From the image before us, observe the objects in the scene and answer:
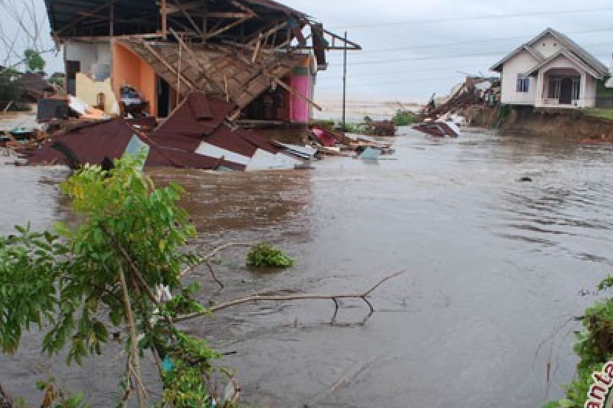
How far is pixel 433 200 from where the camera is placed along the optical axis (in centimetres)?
1592

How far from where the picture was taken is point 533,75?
154 feet

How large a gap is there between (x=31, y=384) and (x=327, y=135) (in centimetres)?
2304

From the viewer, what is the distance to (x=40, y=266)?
4.17 m

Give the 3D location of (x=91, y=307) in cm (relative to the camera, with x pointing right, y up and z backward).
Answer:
(-135, -65, -442)

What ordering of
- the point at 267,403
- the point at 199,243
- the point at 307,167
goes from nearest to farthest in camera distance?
the point at 267,403 → the point at 199,243 → the point at 307,167

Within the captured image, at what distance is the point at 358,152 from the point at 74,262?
72.8 ft

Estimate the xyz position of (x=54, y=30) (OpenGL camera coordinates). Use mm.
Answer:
(-9359, 6441, -26168)

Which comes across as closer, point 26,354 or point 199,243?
point 26,354

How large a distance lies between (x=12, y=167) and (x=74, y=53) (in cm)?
881

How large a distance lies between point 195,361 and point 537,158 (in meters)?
25.3

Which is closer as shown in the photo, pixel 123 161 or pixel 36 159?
pixel 123 161

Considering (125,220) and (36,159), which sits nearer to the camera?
(125,220)

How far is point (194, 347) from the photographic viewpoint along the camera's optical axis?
434cm

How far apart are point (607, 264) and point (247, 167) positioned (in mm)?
11859

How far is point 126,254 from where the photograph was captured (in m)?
4.20

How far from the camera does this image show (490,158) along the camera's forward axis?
2734 centimetres

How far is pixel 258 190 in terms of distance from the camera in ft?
53.0

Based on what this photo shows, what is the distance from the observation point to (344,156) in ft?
82.2

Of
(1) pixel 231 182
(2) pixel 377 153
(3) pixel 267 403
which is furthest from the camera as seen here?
(2) pixel 377 153

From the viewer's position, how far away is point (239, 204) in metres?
14.2

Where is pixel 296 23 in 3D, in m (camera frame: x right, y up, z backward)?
(-0.36, 6.47, -25.16)

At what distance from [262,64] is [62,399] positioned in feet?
67.2
